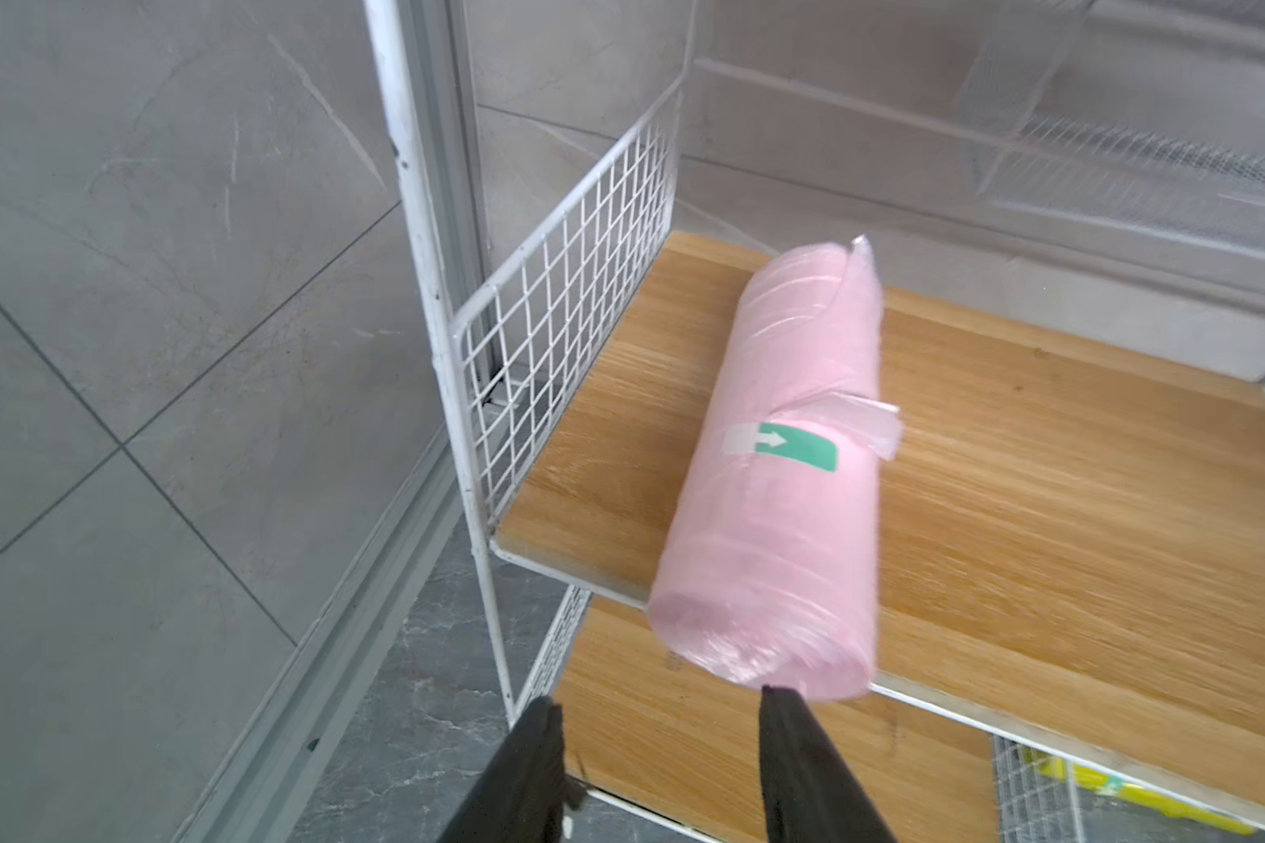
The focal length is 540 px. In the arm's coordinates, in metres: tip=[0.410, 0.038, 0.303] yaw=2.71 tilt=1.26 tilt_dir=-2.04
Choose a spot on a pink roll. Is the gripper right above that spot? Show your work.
Pink roll: pixel (786, 479)
Spot straight below the gripper: (641, 792)
Error right in the picture ≈ 0.029 m
Error up in the picture ≈ 0.050 m
Picture right, in the arm's axes = (cos(yaw), sin(yaw)) = (cos(2.71), sin(2.71)) = (-0.908, 0.418)
Picture up, in the arm's axes = (-sin(yaw), cos(yaw)) = (-0.418, -0.908)
Move = error right · picture right + error up · picture up = 0.029 · (-0.908, 0.418) + 0.050 · (-0.418, -0.908) = (-0.047, -0.033) m
Goal = tip + move = (0.410, 0.038) + (-0.047, -0.033) = (0.363, 0.005) m
Length of the move = √((-0.047)² + (-0.033)²) = 0.057 m
Lined up (within 0.02 m)? 0.057 ≥ 0.02, so no
